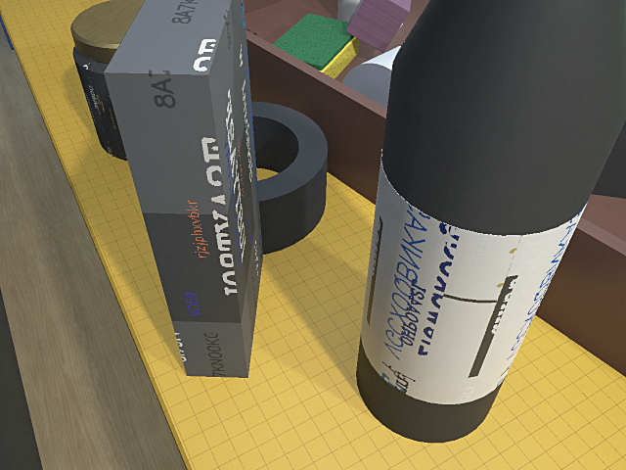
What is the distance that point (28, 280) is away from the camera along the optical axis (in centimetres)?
137.7

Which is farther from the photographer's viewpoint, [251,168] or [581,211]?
[251,168]

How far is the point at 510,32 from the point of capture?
152 mm

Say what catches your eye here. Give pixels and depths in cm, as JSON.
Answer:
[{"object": "box", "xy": [195, 171], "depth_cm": 21.4}]

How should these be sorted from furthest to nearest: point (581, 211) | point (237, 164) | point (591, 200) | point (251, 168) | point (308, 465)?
point (591, 200), point (251, 168), point (308, 465), point (237, 164), point (581, 211)

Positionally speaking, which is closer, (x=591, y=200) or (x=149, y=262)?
(x=149, y=262)

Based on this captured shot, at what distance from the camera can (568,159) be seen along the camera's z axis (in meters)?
0.165

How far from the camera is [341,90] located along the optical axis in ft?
1.281

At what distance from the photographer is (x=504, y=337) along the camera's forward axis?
23.1 centimetres

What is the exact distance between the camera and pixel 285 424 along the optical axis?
0.298 metres

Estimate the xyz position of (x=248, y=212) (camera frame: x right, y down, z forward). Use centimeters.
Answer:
(-3.4, -1.2, 29.9)

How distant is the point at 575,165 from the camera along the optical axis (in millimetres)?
169

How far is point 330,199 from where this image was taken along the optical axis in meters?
0.424

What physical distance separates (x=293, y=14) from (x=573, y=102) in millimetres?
537

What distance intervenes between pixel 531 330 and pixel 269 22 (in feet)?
1.459

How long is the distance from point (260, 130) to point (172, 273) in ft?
0.638

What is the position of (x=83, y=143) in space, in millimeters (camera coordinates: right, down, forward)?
(-189, -75, 470)

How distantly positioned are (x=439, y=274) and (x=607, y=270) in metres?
0.140
